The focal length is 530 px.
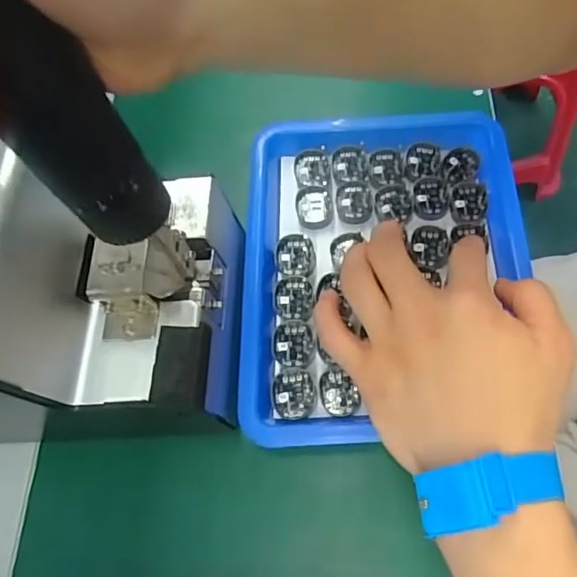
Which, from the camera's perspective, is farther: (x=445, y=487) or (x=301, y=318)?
(x=301, y=318)

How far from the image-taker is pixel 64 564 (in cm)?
29.7

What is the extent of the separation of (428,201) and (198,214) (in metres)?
0.153

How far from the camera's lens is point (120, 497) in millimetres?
311

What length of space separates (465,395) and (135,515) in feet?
0.625

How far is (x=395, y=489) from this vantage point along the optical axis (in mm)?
302

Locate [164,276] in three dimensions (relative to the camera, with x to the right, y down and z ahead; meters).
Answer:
(-0.058, -0.007, 0.272)

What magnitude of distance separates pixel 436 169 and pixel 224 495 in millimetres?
242

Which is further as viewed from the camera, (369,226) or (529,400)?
(369,226)

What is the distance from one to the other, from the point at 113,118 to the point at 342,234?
187 mm

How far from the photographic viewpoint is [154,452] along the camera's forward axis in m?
0.317

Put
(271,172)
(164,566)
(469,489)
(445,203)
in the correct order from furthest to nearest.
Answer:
(271,172)
(445,203)
(164,566)
(469,489)

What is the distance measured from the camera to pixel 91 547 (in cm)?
30.2

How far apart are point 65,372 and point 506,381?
213 millimetres

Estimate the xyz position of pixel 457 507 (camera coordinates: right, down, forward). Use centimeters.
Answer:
(7.2, 9.1, 21.9)

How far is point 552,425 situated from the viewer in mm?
227

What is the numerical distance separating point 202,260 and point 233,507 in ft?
0.456

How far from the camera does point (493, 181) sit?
1.127 ft

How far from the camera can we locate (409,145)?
0.360 m

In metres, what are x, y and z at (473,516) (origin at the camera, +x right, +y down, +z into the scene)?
(0.077, 0.093, 0.214)

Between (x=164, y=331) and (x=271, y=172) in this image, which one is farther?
(x=271, y=172)

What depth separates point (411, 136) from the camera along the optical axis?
0.358m

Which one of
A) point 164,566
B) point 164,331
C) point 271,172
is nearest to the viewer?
point 164,331
